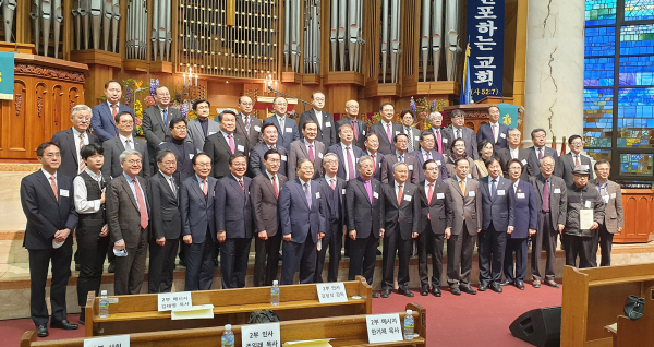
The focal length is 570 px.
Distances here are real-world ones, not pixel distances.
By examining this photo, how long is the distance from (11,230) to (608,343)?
4684 mm

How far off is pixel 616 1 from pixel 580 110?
10.8ft

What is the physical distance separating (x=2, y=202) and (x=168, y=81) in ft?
14.3

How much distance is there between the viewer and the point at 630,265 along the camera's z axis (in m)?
3.68

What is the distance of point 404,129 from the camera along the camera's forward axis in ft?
20.3

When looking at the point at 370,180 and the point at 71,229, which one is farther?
the point at 370,180

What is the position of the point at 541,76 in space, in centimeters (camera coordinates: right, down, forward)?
(289, -130, 772)

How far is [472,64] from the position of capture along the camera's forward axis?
9.12 meters

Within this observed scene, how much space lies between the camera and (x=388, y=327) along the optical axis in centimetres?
276

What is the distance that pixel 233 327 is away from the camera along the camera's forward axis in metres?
2.53

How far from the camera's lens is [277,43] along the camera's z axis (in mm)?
9797

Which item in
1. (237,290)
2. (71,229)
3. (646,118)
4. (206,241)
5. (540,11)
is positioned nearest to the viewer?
(237,290)

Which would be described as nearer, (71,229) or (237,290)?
(237,290)

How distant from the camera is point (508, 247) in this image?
570 cm

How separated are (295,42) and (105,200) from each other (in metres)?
6.22

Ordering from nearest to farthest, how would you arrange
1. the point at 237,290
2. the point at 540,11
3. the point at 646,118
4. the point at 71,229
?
the point at 237,290
the point at 71,229
the point at 540,11
the point at 646,118

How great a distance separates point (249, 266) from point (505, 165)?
9.64 ft

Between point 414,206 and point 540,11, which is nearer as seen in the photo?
point 414,206

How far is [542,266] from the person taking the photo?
6.11m

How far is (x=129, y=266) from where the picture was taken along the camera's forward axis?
4.22 meters

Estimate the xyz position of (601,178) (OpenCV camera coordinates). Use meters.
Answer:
(2.85, 0.05, 5.95)

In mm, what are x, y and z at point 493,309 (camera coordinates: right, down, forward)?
(1408, 1150, 4855)

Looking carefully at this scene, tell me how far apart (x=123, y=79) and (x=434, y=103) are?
4839mm
